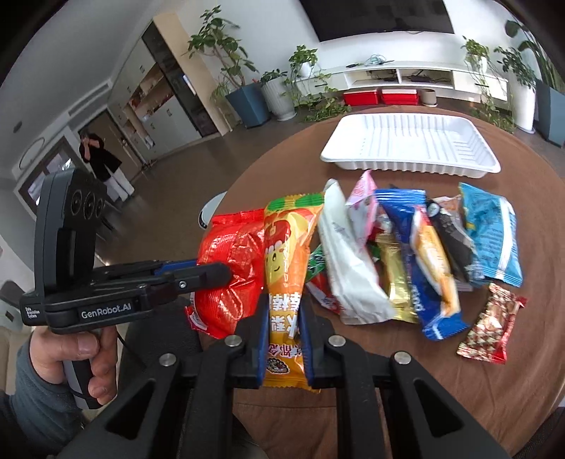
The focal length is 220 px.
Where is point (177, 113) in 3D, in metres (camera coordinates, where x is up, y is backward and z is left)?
(2.089, -2.687, 1.694)

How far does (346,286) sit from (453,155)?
1.016 feet

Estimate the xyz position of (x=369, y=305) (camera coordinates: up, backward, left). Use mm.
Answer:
(-48, -159, -68)

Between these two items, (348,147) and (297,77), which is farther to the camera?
(297,77)

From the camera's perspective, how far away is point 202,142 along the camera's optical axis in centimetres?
295.7

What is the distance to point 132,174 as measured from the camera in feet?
12.55

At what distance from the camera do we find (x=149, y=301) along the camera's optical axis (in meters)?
0.12

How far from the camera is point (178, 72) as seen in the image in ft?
6.53

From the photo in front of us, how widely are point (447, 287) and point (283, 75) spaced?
7.649 ft

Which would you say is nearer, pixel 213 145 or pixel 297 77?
pixel 297 77

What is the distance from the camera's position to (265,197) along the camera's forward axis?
1.201 ft

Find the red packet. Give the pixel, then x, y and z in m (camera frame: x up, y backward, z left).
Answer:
[244, 250], at (-0.005, -0.189, 0.035)

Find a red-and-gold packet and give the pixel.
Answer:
(491,325)

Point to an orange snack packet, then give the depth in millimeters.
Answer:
[286,254], 125 millimeters

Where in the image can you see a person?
[101,159]

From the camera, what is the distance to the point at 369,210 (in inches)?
6.95

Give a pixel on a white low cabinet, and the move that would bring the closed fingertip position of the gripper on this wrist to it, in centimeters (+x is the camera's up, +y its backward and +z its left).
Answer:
(406, 78), offset (149.0, -110.5, -106.8)

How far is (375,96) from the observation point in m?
1.49

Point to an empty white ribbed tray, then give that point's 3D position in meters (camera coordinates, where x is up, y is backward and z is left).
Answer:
(410,141), at (0.195, -0.325, -0.238)

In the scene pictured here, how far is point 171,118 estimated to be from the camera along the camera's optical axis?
2.82 m

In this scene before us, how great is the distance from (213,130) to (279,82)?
4.717ft

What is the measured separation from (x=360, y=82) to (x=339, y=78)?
0.693 feet

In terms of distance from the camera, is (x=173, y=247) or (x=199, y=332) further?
(x=173, y=247)
